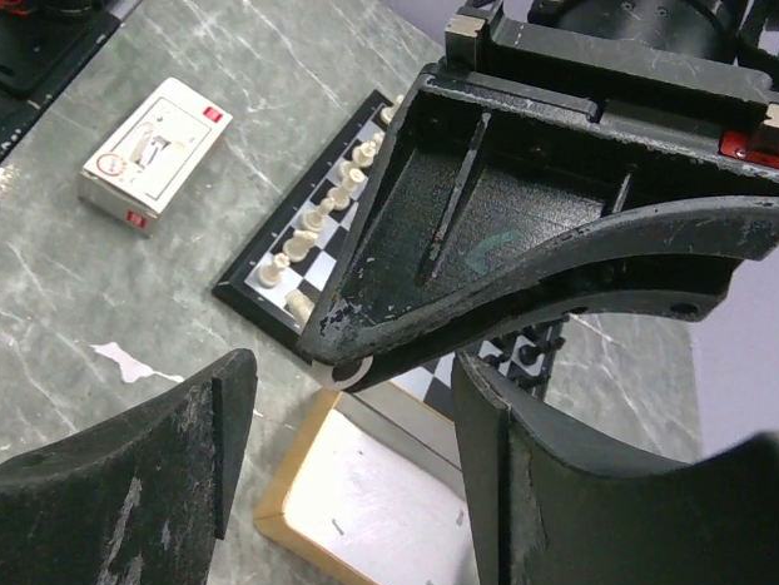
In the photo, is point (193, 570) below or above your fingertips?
below
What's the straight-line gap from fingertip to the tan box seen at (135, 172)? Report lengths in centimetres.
26.9 centimetres
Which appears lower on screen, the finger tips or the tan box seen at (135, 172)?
the finger tips
